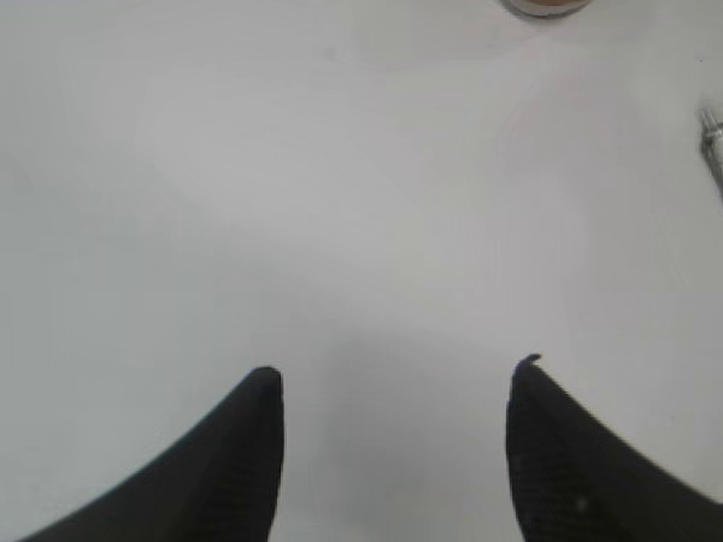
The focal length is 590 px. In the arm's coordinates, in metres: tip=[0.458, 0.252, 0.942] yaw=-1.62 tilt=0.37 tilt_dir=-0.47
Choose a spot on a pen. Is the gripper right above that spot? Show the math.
Pen: at (718, 146)
Spot straight below the gripper: (335, 305)
Offset right in the picture ≈ 0.200 m
Offset up in the picture ≈ 0.084 m
Picture right, in the arm's axes = (cos(yaw), sin(yaw)) = (cos(-1.62), sin(-1.62)) = (-0.049, -0.999)
Picture up, in the arm's axes = (-sin(yaw), cos(yaw)) = (0.999, -0.049)
Move = offset right * picture right + offset up * picture up = 0.200 * (-0.049, -0.999) + 0.084 * (0.999, -0.049) = (0.074, -0.204) m
Target = tip + move = (0.458, 0.252) + (0.074, -0.204) = (0.532, 0.048) m
Length of the move = sqrt(0.074^2 + (-0.204)^2) = 0.217 m
Lined up (within 0.02 m)? 0.217 >= 0.02, so no
